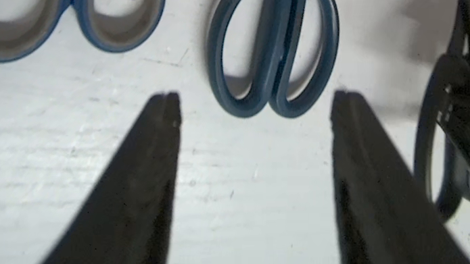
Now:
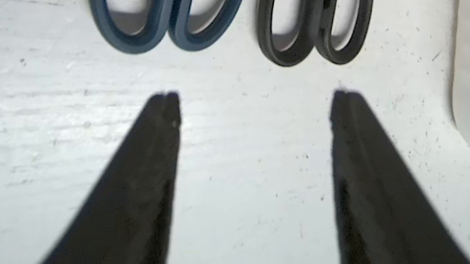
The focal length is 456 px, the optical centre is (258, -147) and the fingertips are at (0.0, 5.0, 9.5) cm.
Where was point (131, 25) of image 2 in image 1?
[237, 89]
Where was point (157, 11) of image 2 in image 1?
[262, 77]
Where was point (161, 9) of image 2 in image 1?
[266, 75]
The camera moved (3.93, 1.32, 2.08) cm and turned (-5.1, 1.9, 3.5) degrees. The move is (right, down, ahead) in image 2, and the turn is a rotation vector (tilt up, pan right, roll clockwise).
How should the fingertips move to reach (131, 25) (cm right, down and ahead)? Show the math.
Match in image 1: (237, 89)
Lens distortion: small
Corrected for the turn = (237, 89) rotated by (5.1, -1.9, -3.5) degrees = (236, 41)
Parallax in x = 236 - 131 = 105 px
Pixels from centre = 236 - 258 = -22 px
Depth = (focal length · move right - pixels from centre · move ahead) / parallax = (456 · 3.93 - (-22) · 2.08) / 105 = (1792.08 - (-45.76)) / 105 = 1837.84 / 105 = 17.5 cm
Right of the camera ≈ -4.9 cm
Down from the camera ≈ 6.2 cm
From the fingertips = (right, down, depth) - fingertips = (-4.9, 6.2, 17.5) - (0.0, 5.0, 9.5) = (-4.9, 1.2, 8.0) cm
If I closed now, would that point be between the fingertips? no
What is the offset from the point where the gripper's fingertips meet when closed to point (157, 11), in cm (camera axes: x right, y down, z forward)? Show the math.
Match in image 1: (262, 77)
Lens distortion: small
Corrected for the turn = (262, 77) rotated by (5.1, -1.9, -3.5) degrees = (259, 28)
Parallax in x = 259 - 157 = 102 px
Pixels from centre = 259 - 258 = 1 px
Depth = (focal length · move right - pixels from centre · move ahead) / parallax = (456 · 3.93 - 1 · 2.08) / 102 = (1792.08 - 2.08) / 102 = 1790 / 102 = 17.5 cm
Right of the camera ≈ -3.9 cm
Down from the camera ≈ 5.7 cm
From the fingertips = (right, down, depth) - fingertips = (-3.9, 5.7, 17.5) - (0.0, 5.0, 9.5) = (-3.9, 0.7, 8.0) cm
If I closed now, would that point be between the fingertips? no
